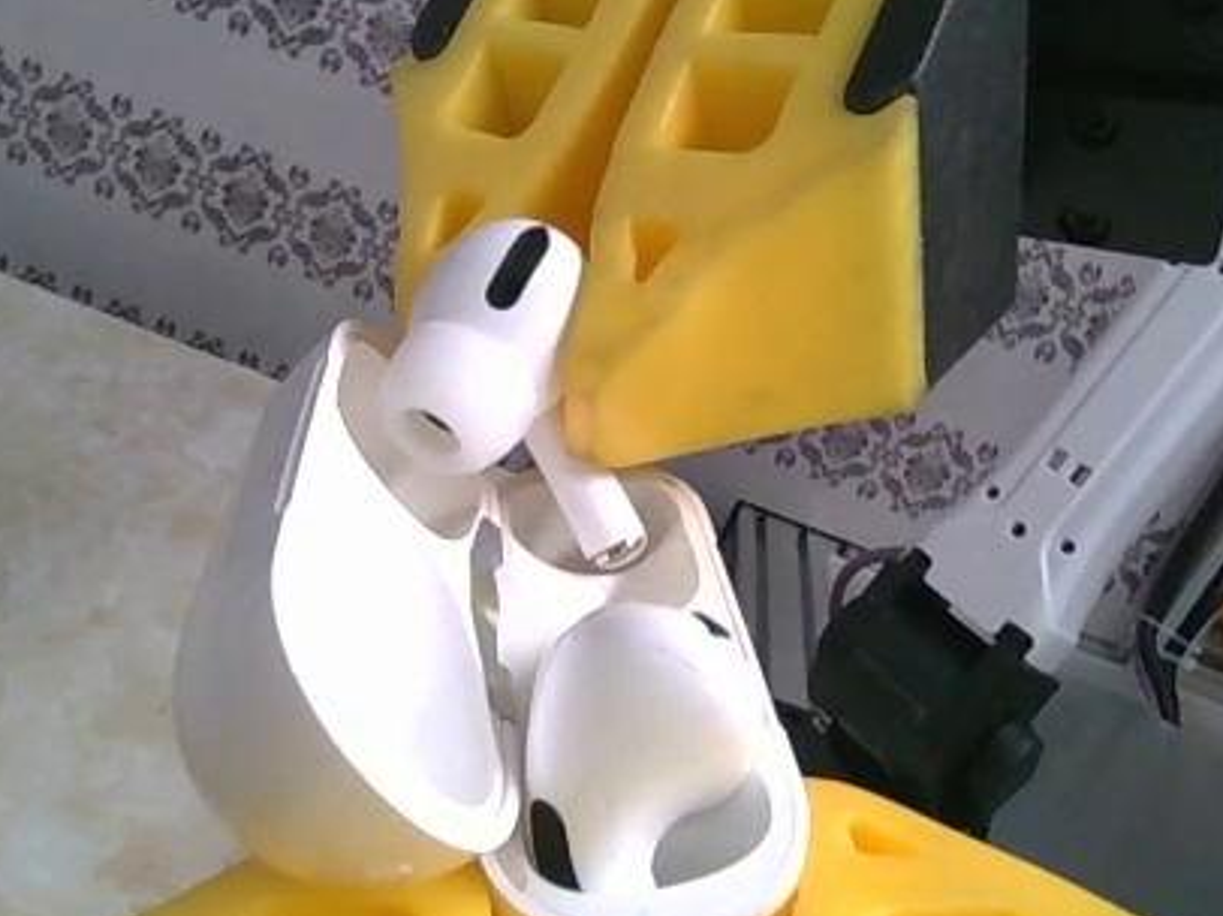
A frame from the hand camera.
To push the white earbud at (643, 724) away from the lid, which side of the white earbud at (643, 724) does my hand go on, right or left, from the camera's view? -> left
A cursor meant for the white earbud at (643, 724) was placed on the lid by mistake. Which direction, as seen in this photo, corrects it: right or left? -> right
